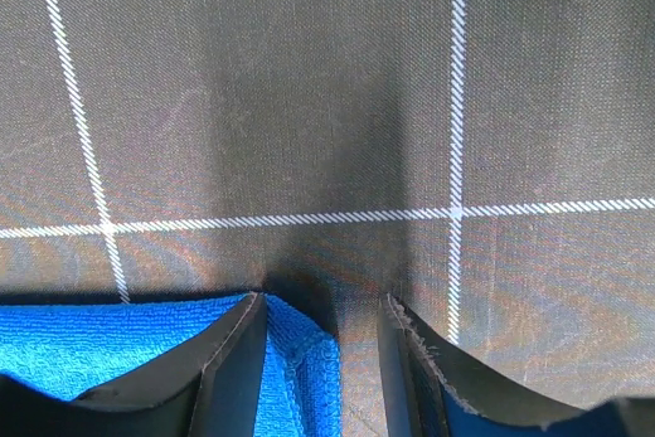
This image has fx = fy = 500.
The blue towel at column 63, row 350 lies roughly 84 mm from the fingertips.
